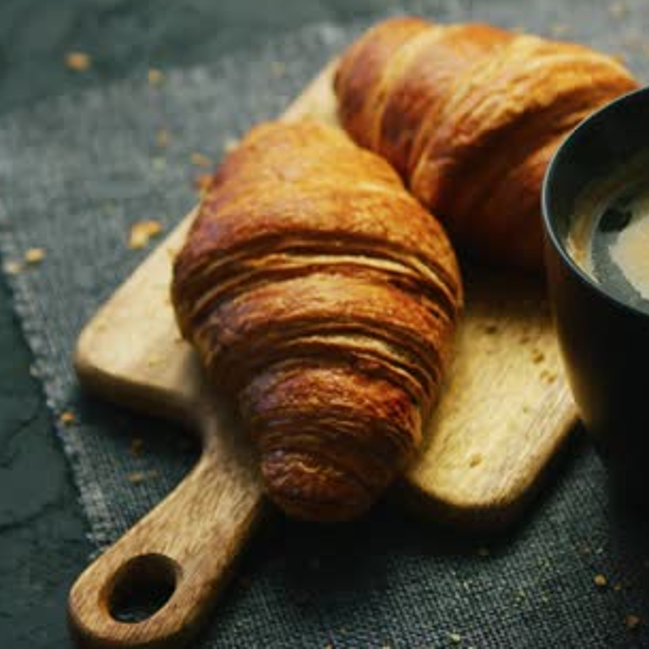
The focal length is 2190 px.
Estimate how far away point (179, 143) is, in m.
0.645
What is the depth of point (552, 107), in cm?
56.5
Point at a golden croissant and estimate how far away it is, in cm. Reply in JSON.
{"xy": [318, 313], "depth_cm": 51.6}
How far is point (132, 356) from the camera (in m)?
0.553
